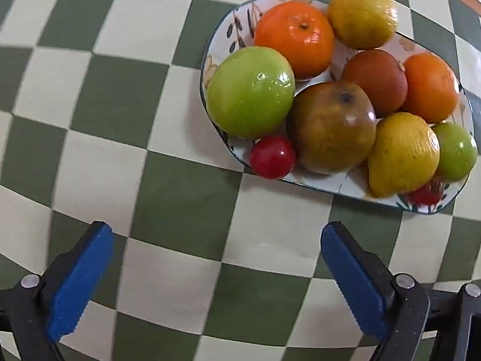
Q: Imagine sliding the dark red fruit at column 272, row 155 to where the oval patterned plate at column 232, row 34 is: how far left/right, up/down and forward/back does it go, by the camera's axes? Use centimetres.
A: Left by 2.2 centimetres, up by 9.5 centimetres, forward by 3.9 centimetres
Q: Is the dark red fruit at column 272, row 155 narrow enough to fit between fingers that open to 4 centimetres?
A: Yes
